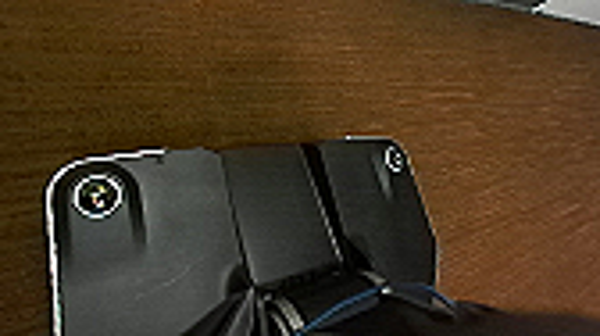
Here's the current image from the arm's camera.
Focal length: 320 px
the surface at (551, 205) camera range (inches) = 48.2
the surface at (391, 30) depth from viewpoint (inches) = 43.3
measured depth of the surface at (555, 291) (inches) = 47.8
